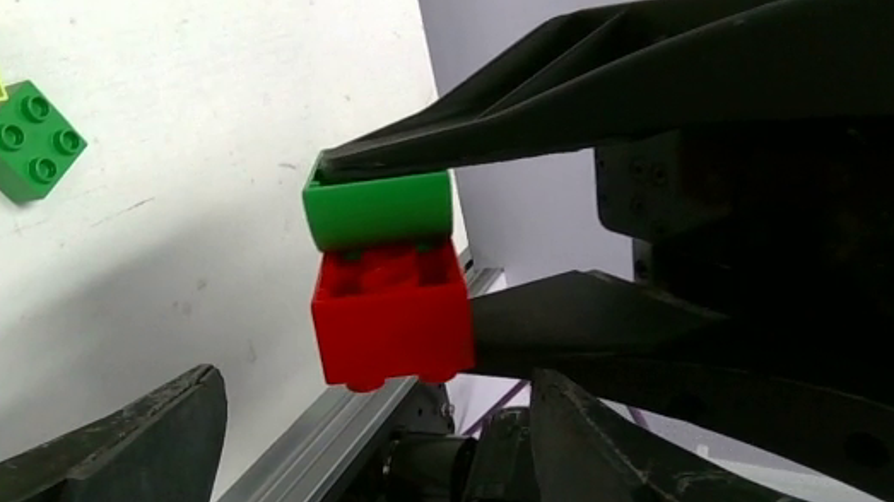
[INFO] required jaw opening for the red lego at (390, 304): 3.2 cm
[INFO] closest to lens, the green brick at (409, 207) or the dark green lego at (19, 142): The green brick
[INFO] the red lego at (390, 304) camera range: 13.6 cm
